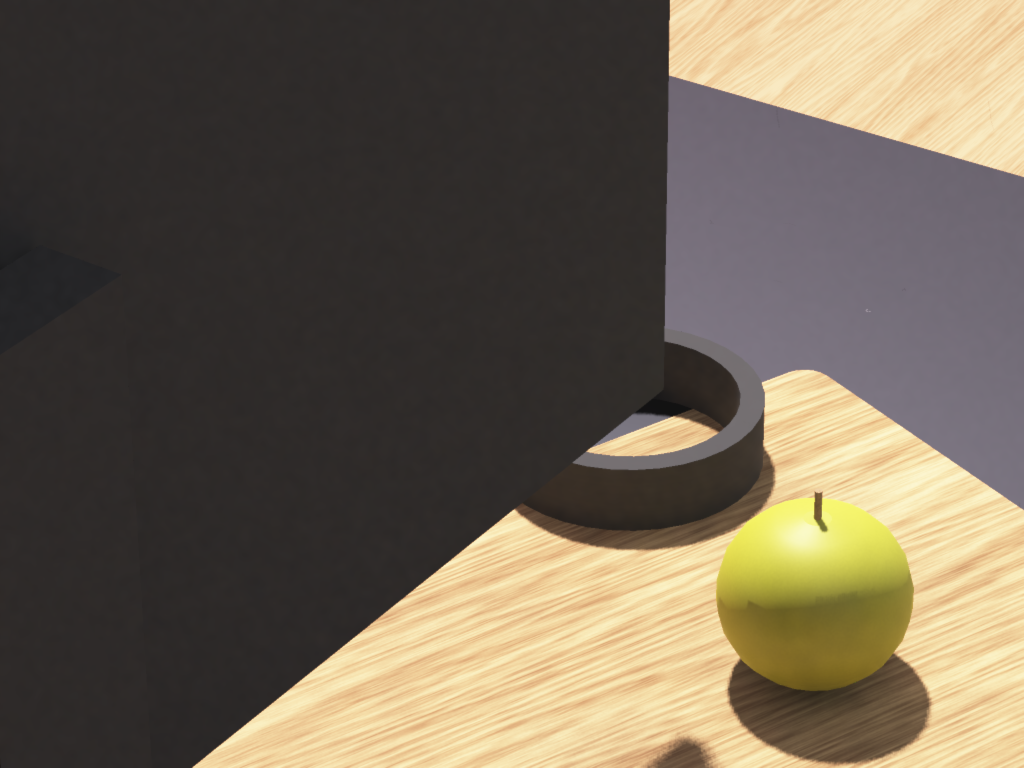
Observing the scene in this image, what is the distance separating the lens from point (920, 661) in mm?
1350

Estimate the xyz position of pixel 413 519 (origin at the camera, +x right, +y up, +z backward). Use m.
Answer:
(-0.028, -0.038, -1.204)

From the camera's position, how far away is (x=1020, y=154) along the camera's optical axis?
2.948m

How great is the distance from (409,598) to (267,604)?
232 mm

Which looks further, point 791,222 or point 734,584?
point 791,222

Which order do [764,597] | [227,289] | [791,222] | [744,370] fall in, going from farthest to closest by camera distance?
[791,222], [744,370], [764,597], [227,289]

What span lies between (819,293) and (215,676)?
0.462 m

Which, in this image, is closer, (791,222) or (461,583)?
(461,583)

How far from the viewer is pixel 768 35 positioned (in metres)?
3.103

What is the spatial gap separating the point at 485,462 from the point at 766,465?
23.9 centimetres

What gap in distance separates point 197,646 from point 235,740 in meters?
0.192

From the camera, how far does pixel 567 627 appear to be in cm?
136.7

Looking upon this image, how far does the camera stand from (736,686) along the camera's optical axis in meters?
1.339

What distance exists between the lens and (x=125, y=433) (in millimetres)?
1023

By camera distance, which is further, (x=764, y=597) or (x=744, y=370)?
(x=744, y=370)

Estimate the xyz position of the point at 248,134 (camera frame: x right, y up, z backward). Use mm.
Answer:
(-66, 63, -1077)

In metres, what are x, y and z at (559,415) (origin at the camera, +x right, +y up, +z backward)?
(0.014, -0.009, -1.257)

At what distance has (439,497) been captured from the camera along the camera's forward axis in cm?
121.2

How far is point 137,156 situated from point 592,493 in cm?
39.8

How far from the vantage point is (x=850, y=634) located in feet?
4.281

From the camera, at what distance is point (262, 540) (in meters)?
1.140

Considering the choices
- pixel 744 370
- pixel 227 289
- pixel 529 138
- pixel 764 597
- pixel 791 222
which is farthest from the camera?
pixel 791 222

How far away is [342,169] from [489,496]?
15.3 centimetres
